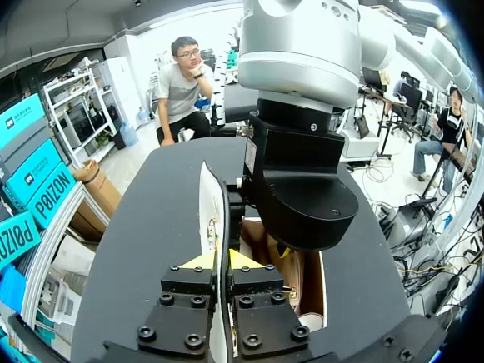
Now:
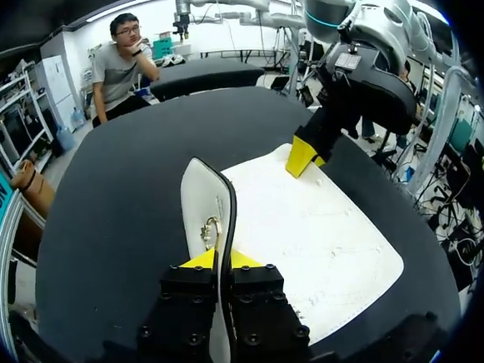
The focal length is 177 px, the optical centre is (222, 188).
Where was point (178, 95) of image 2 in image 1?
[237, 120]
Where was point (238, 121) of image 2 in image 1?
hidden
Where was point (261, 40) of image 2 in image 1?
hidden
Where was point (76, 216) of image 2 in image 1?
[136, 226]
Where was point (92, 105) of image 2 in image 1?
[157, 115]
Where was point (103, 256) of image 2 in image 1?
[151, 259]
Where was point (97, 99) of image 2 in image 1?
[161, 112]
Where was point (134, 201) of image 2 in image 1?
[179, 228]
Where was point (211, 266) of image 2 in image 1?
on the gripper
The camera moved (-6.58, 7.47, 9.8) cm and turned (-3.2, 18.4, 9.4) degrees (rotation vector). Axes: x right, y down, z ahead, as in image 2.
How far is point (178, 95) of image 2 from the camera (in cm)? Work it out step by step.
In image 1: (237, 120)
Lens distortion: too large to triangulate
Depth by eye ≈ 88.7 cm
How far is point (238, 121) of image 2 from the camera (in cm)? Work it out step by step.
In image 1: hidden, so can't triangulate
Depth by eye ≈ 38.2 cm
